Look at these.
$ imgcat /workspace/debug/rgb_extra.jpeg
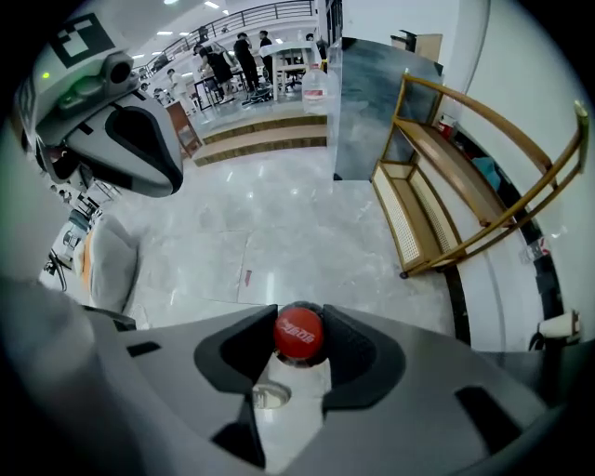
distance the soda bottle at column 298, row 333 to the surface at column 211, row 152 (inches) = 71
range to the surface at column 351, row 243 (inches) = 28
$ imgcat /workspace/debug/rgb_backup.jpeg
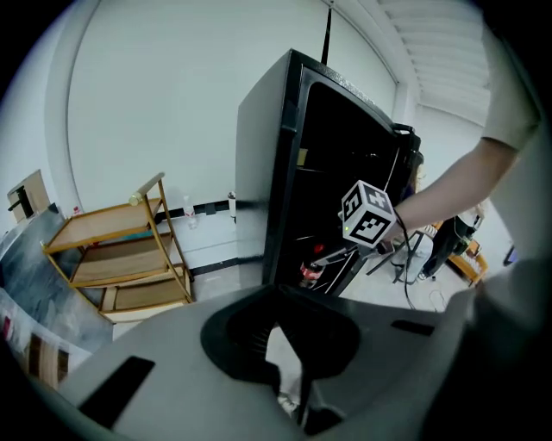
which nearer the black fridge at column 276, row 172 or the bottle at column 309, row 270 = black fridge
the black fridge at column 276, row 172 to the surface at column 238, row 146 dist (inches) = 12
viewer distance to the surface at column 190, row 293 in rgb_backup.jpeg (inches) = 29
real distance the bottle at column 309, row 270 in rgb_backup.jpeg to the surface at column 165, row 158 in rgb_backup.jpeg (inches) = 37
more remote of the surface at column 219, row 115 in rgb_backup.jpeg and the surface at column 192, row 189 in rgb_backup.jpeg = surface at column 192, row 189 in rgb_backup.jpeg
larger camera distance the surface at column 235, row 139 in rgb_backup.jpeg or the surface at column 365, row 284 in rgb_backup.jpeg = surface at column 365, row 284 in rgb_backup.jpeg
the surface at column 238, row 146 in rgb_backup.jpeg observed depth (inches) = 16
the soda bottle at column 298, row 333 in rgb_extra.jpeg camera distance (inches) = 3
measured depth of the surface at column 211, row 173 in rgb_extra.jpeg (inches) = 47
